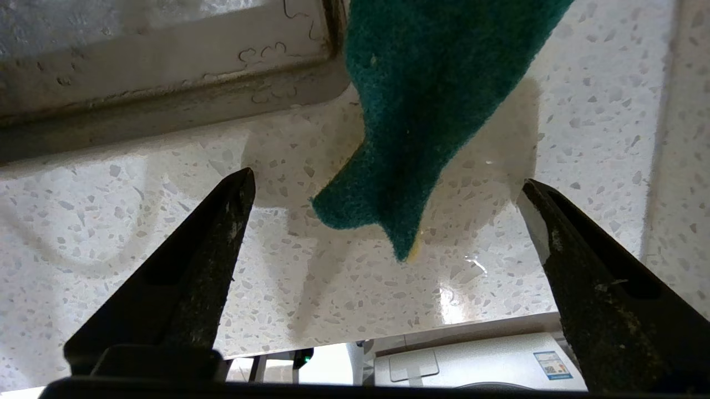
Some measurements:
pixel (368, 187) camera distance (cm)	10.9
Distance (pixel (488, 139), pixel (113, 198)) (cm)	14.2
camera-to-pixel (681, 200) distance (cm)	12.6
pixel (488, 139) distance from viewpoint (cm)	12.9
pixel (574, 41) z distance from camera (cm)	11.9
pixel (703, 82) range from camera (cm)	11.3
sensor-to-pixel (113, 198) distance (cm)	13.4
